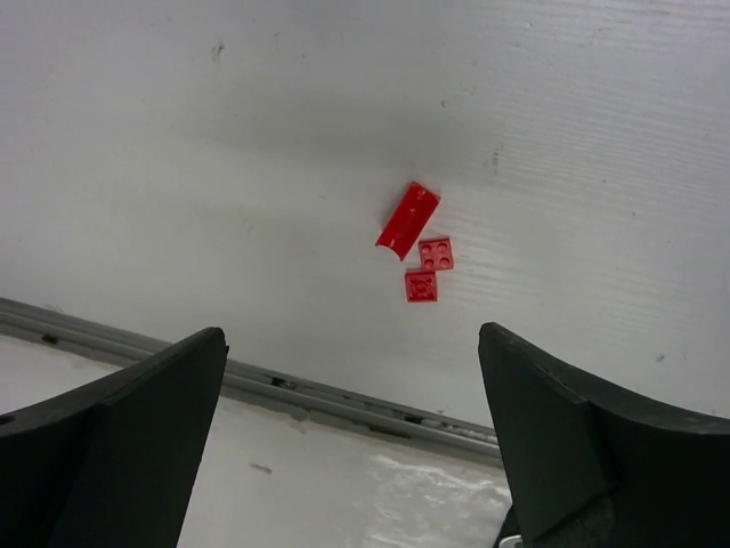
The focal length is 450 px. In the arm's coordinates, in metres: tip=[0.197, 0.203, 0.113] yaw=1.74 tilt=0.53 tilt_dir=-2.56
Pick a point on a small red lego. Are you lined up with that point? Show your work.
Small red lego: at (437, 257)
Where the gripper would land: (394, 255)
Offset right in the picture ≈ 0.020 m
Offset up in the picture ≈ -0.004 m
Picture right, in the arm's axes = (cos(yaw), sin(yaw)) = (cos(1.74), sin(1.74)) = (-0.168, 0.986)
Picture up, in the arm's axes = (-sin(yaw), cos(yaw)) = (-0.986, -0.168)
Move = offset right * picture right + offset up * picture up = 0.020 * (-0.168, 0.986) + (-0.004) * (-0.986, -0.168) = (0.001, 0.020) m
New position = tip + move = (0.197, 0.203) + (0.001, 0.020) = (0.198, 0.223) m
Distance to move = sqrt(0.001^2 + 0.020^2) = 0.02002 m
Lined up (within 0.02 m)? 0.02002 >= 0.02, so no
